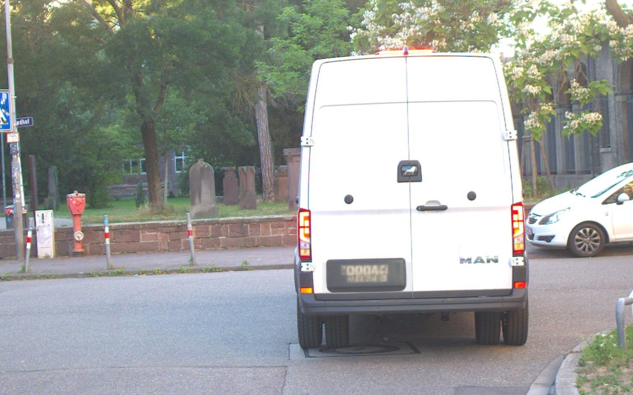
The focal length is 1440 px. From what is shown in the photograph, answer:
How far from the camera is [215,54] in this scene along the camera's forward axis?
147 ft

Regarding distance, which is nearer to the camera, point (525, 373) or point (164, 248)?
point (525, 373)

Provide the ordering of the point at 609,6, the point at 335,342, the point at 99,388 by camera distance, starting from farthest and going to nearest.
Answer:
the point at 609,6 > the point at 335,342 > the point at 99,388

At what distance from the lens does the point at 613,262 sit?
76.3 feet

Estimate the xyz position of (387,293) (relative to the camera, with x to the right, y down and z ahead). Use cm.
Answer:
(58, 78, 1174)

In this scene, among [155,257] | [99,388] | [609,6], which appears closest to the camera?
[99,388]

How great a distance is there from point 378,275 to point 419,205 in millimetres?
658

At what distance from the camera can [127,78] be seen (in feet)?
149

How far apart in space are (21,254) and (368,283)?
18.1 m

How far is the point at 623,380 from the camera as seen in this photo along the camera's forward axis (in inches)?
404

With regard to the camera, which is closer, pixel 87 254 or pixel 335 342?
pixel 335 342

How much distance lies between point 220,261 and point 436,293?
49.4 feet

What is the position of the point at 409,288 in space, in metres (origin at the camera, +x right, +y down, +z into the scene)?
(0.76, 0.74, 11.76)

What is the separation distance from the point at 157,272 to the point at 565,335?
40.7ft

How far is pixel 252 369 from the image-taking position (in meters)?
12.0

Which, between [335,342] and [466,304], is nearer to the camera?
[466,304]

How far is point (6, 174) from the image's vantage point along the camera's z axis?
6972 cm

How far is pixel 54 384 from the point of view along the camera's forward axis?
451 inches

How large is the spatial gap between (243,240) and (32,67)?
18.1m

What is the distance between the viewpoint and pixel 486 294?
1169 cm

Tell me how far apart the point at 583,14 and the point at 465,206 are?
14.5 meters

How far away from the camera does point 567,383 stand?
11.0 metres

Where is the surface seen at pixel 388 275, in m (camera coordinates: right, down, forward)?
(0.59, 0.63, 11.78)
